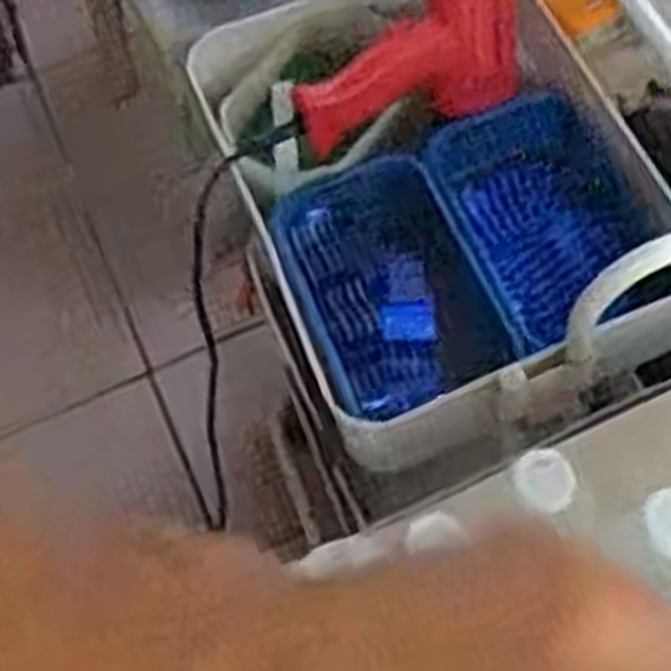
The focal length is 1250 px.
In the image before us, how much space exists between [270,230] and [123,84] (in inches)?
43.13

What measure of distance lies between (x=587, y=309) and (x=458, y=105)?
10.84 inches

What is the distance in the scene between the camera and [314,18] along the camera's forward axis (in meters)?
1.058

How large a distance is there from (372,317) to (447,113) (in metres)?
0.185

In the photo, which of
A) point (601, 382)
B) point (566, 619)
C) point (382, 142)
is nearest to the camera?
point (566, 619)

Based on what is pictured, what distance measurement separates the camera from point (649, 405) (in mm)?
767

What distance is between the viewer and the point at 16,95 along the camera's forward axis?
2070 millimetres

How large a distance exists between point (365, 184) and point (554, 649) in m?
0.789

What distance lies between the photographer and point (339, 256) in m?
0.983

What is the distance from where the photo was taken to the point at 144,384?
66.34 inches

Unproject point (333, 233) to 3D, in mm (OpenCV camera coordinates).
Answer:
(-1, -81, 991)

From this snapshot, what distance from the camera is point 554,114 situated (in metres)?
0.994

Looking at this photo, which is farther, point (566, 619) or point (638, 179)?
point (638, 179)

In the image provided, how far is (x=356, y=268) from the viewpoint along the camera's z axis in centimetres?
97.6

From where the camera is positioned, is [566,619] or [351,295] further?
[351,295]

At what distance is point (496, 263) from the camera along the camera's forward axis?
3.241 feet

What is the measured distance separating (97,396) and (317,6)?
794 mm

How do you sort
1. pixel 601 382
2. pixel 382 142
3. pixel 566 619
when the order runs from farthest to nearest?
pixel 382 142 > pixel 601 382 > pixel 566 619

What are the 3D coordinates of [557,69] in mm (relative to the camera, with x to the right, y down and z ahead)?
(181, -217, 992)

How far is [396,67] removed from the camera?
99.1 cm

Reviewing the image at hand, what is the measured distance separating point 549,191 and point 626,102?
0.135 m

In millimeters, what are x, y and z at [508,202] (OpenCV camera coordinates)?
(140, -107, 995)
